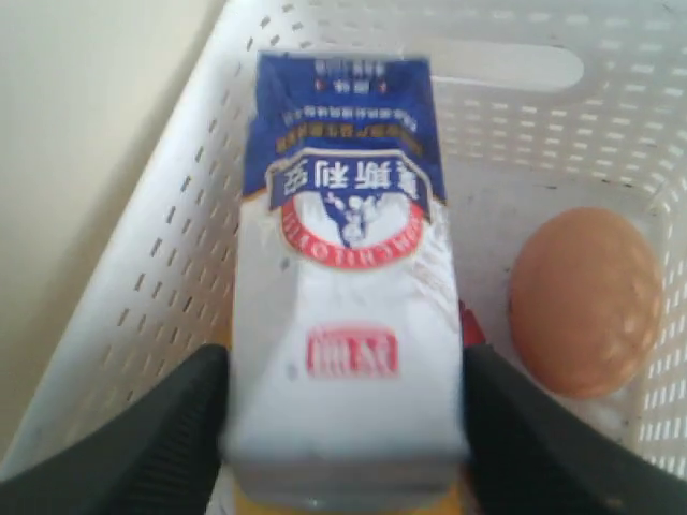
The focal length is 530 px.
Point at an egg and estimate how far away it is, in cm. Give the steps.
Pixel: (585, 300)
Endpoints: (585, 207), (585, 398)
Apparent span = 398 - 207 = 191 px
Physical span ≈ 5.7 cm
Distance = focal length × physical span / apparent span = 530 × 5.7 / 191 = 15.8 cm
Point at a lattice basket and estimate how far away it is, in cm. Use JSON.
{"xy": [161, 279], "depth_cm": 14.9}
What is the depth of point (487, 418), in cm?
10.1
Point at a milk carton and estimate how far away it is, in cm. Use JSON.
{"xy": [344, 247], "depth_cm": 10.6}
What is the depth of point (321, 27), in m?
0.17
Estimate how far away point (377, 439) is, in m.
0.09
